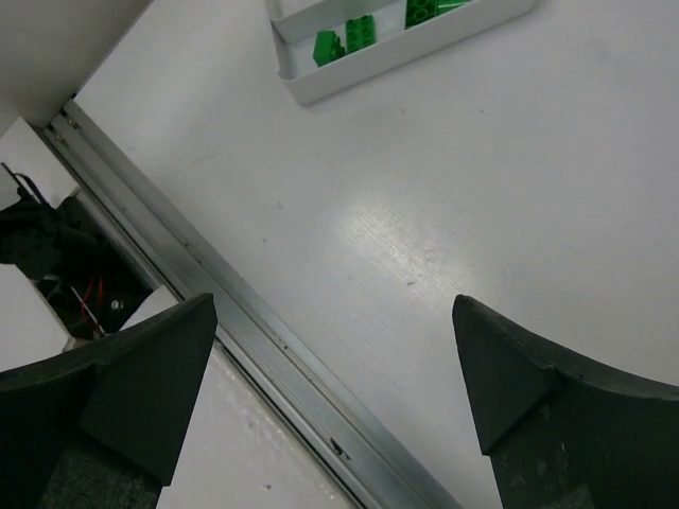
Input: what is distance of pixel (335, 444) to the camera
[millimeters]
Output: Maybe 370mm.
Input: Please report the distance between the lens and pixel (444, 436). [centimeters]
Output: Somewhere near 33.9cm.
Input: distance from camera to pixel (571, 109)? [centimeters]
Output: Estimated at 37.1cm.
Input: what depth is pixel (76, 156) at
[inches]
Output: The camera is 22.7in from pixel (76, 156).
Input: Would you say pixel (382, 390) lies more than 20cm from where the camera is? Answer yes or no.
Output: yes
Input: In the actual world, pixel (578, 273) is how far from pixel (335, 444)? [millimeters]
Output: Straight line: 255mm.
